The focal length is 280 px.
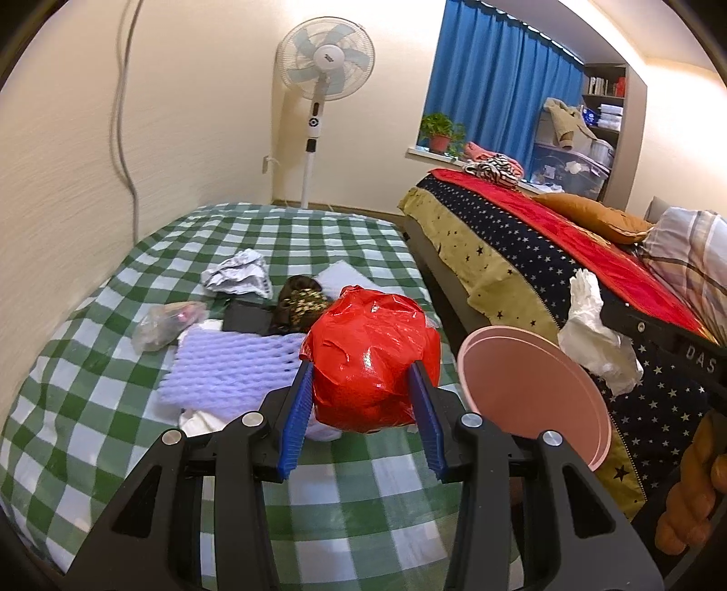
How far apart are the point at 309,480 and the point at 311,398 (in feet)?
0.324

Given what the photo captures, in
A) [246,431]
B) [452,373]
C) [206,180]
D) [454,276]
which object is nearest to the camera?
[246,431]

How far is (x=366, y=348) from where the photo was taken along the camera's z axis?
120 mm

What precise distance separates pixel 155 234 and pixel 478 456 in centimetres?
53.9

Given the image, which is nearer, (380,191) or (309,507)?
(309,507)

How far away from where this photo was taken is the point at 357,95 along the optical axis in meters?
1.238

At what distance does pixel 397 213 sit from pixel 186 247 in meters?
1.467

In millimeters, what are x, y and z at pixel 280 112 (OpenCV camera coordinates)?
(-445, -988, 1212)

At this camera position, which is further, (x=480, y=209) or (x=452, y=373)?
(x=480, y=209)

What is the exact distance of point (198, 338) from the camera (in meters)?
0.205

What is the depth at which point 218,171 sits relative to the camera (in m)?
0.665

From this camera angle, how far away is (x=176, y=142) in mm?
397

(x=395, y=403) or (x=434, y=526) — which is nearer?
(x=395, y=403)

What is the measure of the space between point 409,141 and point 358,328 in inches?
63.74

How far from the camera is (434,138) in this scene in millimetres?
1652

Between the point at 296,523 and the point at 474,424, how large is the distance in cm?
14.1

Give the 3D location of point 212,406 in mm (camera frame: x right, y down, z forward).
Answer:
(-105, 77, 165)

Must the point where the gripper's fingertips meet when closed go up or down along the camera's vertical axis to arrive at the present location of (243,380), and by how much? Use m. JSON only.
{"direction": "down", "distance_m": 0.026}

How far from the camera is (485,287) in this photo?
58.3 centimetres

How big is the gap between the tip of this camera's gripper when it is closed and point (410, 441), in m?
0.109

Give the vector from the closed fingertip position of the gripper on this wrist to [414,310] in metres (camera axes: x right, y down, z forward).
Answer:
(0.028, -0.028, 0.018)

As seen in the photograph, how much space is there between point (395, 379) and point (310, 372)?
0.119ft

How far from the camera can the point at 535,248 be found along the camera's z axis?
1.508 ft

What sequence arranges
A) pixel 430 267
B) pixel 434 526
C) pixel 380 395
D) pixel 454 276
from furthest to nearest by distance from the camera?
pixel 430 267
pixel 454 276
pixel 434 526
pixel 380 395

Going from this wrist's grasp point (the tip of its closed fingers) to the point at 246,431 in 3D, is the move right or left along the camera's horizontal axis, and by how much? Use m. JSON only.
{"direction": "left", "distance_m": 0.034}

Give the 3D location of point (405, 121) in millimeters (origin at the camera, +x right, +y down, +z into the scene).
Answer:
(242, -1002, 1359)

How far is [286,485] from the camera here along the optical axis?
15.3 centimetres
